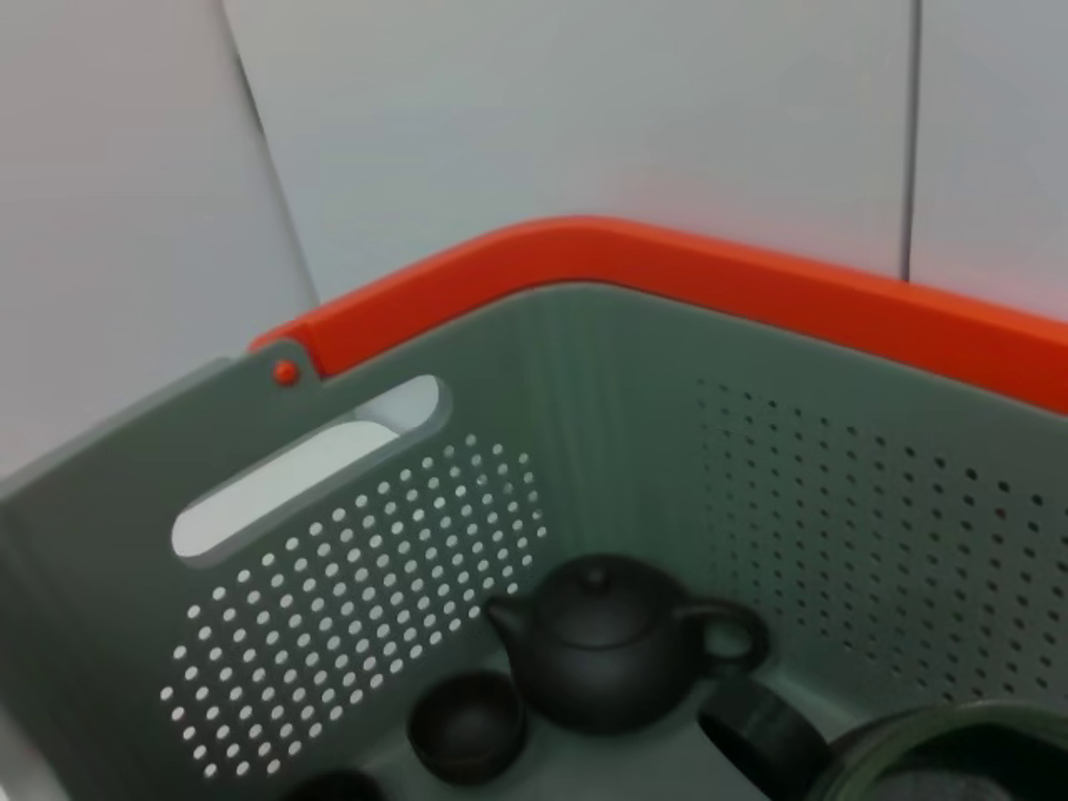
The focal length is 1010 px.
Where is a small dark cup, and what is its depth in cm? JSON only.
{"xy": [469, 726], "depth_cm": 42.6}
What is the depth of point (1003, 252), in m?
0.293
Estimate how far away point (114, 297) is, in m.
0.586
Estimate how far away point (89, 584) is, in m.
0.323
